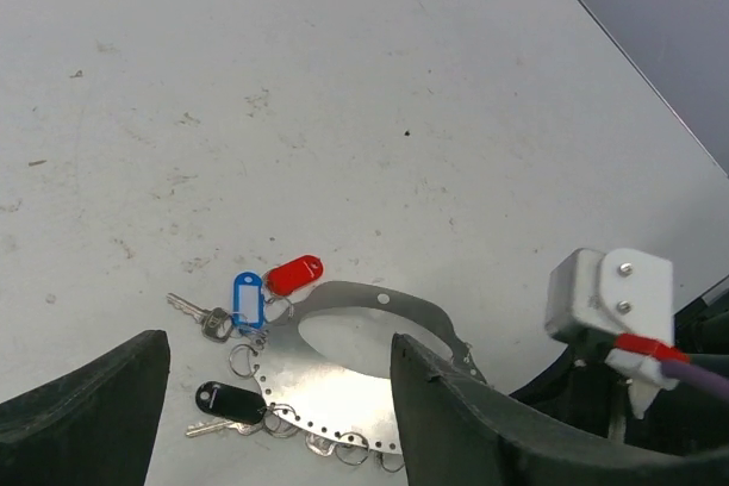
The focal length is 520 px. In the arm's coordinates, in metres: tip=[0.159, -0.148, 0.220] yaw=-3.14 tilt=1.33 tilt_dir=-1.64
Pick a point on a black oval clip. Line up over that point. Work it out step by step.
Black oval clip: at (226, 402)
Spot straight below the gripper: (197, 439)
Gap right in the image: about 0.017 m
Gap up in the image: about 0.025 m
Image right, in the arm's axes = (cos(yaw), sin(yaw)) = (cos(-3.14), sin(-3.14)) = (-1.000, -0.002)
Image up, in the arm's axes = (-sin(yaw), cos(yaw)) = (0.002, -1.000)
Move = gap right * image right + gap up * image up = 0.017 * (-1.000, -0.002) + 0.025 * (0.002, -1.000) = (-0.017, -0.025) m
New position = tip + move = (0.159, -0.148) + (-0.017, -0.025) = (0.142, -0.173) m
Distance to move = sqrt((-0.017)^2 + (-0.025)^2) = 0.030 m
Already lined up (within 0.02 m)? 0.030 >= 0.02, so no
